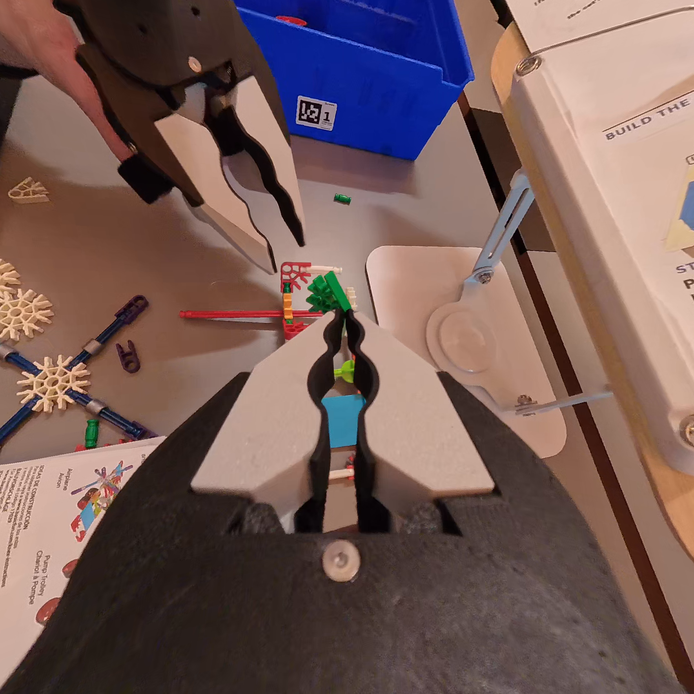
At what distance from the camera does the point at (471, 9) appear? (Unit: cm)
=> 58.9cm
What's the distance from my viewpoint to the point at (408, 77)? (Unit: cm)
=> 29.5cm
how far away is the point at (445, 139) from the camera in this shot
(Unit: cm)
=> 42.4cm
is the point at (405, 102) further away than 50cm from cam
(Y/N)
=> N
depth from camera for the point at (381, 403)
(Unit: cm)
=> 8.4cm
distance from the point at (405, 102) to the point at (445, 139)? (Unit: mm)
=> 133mm
